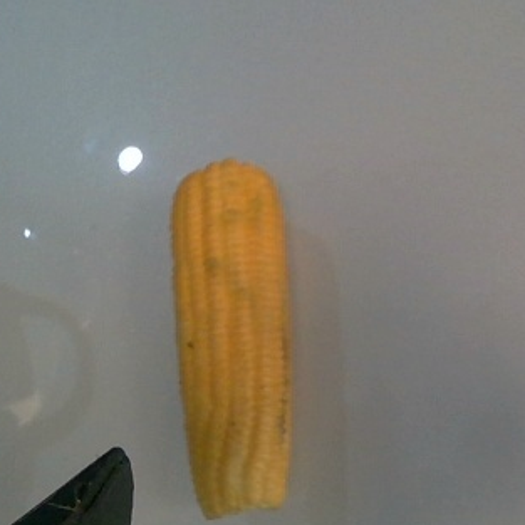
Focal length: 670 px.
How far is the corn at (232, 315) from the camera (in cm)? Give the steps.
Real size ≈ 14.7 cm
Edges: (222, 162), (245, 508)
Size in the image = √((245 - 222)² + (508 - 162)²) = 347 px
Distance = focal length · real size / size in the image = 670 · 14.7 / 347 = 28.4 cm
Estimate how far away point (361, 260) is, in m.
0.328
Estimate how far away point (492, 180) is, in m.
0.337
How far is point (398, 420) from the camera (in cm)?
30.8
